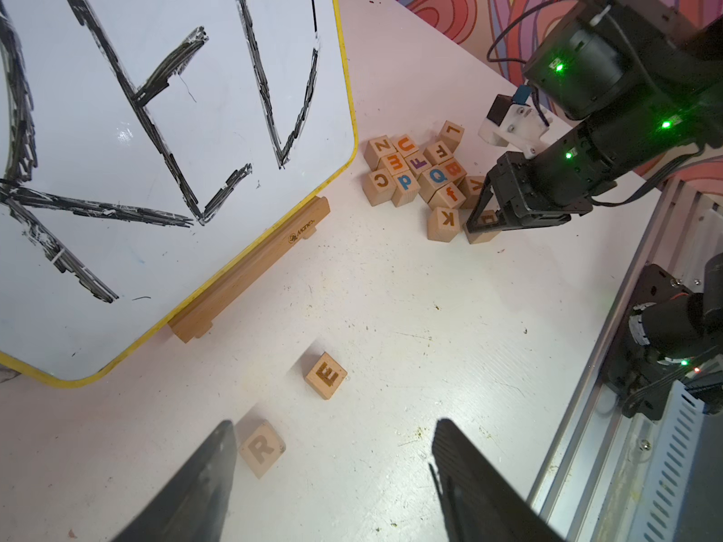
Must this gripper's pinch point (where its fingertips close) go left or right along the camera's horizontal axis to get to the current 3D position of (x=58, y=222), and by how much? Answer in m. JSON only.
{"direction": "left", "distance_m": 0.176}

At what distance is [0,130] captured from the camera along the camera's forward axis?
136 mm

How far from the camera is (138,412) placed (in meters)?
0.263

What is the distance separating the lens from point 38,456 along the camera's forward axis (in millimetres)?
235

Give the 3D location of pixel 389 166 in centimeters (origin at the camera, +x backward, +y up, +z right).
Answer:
(-39.7, 12.7, 3.4)

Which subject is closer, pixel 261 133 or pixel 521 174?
pixel 261 133

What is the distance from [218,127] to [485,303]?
338 millimetres

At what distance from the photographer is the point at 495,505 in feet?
0.217

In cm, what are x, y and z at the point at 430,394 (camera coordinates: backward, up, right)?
(-33.3, -12.2, 7.2)

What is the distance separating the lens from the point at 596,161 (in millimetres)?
287

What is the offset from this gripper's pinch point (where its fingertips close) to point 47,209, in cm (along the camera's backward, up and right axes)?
(-6.6, 8.3, -17.7)

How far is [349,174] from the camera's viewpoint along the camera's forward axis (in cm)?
41.5

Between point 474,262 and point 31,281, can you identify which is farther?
point 474,262

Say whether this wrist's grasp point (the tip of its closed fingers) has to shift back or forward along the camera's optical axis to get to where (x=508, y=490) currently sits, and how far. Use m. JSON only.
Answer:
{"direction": "back", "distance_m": 0.025}

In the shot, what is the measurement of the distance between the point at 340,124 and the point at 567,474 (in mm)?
414

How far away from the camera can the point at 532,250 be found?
1.427ft

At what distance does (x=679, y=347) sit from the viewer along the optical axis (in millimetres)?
371

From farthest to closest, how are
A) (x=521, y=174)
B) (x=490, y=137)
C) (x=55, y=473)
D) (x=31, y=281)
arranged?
(x=490, y=137), (x=521, y=174), (x=55, y=473), (x=31, y=281)

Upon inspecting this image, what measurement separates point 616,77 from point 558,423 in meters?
0.312

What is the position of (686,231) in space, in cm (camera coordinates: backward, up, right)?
(-51.4, 5.8, 49.7)

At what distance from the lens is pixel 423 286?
0.378 metres

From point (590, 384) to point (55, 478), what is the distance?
54.2 centimetres

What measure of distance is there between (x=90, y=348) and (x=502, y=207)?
1.319 ft

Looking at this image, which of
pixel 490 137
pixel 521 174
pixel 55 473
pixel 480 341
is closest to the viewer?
pixel 55 473

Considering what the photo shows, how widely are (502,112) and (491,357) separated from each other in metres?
0.270

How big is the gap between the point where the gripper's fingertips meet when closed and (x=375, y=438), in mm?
234

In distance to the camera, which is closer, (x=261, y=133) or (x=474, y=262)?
(x=261, y=133)
